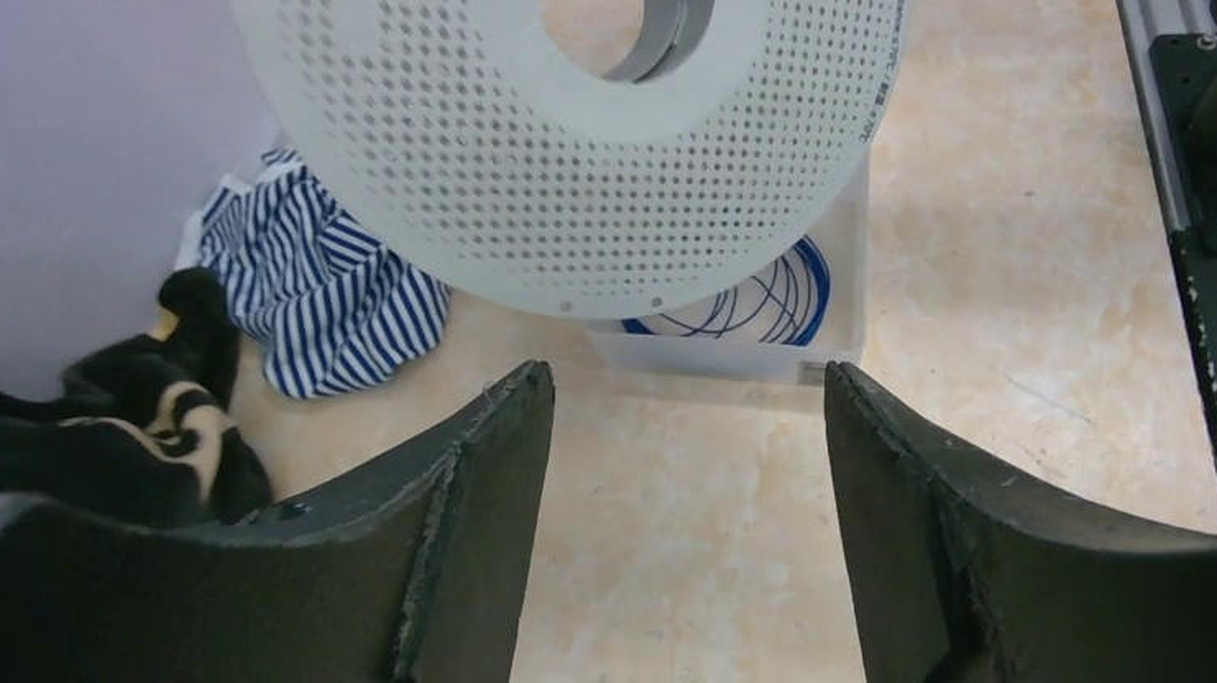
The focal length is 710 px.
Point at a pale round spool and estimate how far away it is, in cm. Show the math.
Position in the image: (582, 194)
Endpoints: (273, 106), (884, 106)
Size in pixels = 884 - 273 = 611 px
True size: about 18.1 cm
Distance = focal length * true size / size in pixels = 710 * 18.1 / 611 = 21.0 cm
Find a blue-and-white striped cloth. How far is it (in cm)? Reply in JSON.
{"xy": [340, 309], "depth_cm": 49.1}
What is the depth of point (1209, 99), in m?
0.47
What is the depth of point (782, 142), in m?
0.23
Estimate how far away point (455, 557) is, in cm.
8.8
